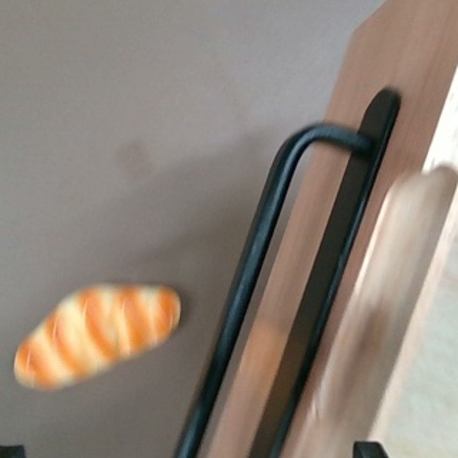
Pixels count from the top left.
[INFO] the handle at pixel column 367, row 144 L/R of the gripper: right
[INFO] the handle at pixel column 367, row 144 forward distance from tips along the gripper's pointing direction (centimetres): 4.6
[INFO] vertical aim offset for the handle at pixel column 367, row 144, gripper frame (centimetres): 8.3 up
